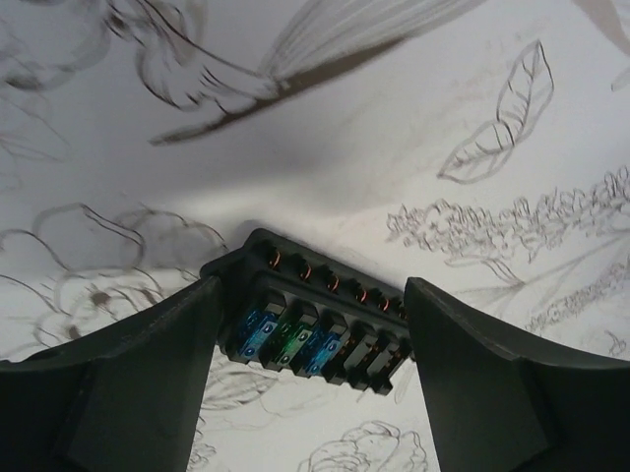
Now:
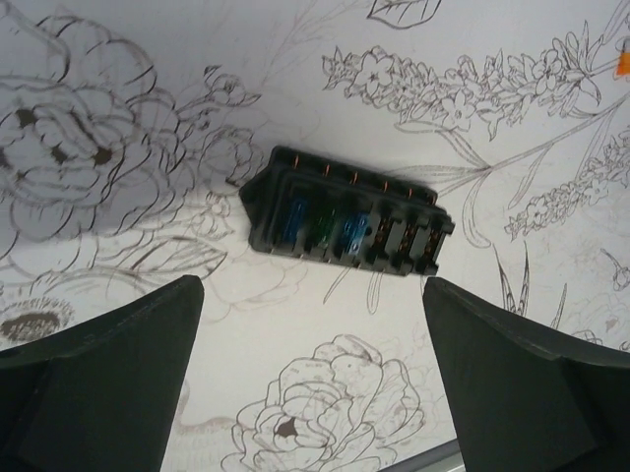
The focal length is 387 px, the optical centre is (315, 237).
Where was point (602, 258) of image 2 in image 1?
[604, 337]
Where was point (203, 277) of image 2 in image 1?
[253, 398]
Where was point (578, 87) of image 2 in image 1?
[618, 210]
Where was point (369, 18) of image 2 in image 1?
[440, 177]
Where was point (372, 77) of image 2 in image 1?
[432, 226]
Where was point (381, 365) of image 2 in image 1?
[398, 437]
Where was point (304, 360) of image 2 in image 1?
[334, 442]
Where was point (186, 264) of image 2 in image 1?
[239, 390]
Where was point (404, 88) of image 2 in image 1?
[459, 232]
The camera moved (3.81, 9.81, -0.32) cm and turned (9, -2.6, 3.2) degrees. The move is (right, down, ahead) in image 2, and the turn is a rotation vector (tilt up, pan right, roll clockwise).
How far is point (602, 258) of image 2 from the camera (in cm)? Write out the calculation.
In image 1: (604, 337)
Lens distortion: small
Corrected for the turn = (604, 337) rotated by (-9, 2.6, -3.2) degrees = (656, 392)
Disparity in y = 392 - 258 = 134 px
Pixels from centre = 392 - 237 = 155 px
Depth = (focal length · move down - pixels from centre · move ahead) / disparity = (387 · 9.81 - 155 · (-0.32)) / 134 = (3796.47 - (-49.6)) / 134 = 3846.07 / 134 = 28.7 cm
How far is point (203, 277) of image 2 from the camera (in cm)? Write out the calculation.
In image 1: (253, 398)
Lens distortion: small
Corrected for the turn = (253, 398) rotated by (-9, 2.6, -3.2) degrees = (278, 477)
Disparity in y = 477 - 277 = 200 px
Pixels from centre = 477 - 237 = 240 px
Depth = (focal length · move down - pixels from centre · move ahead) / disparity = (387 · 9.81 - 240 · (-0.32)) / 200 = (3796.47 - (-76.8)) / 200 = 3873.27 / 200 = 19.4 cm
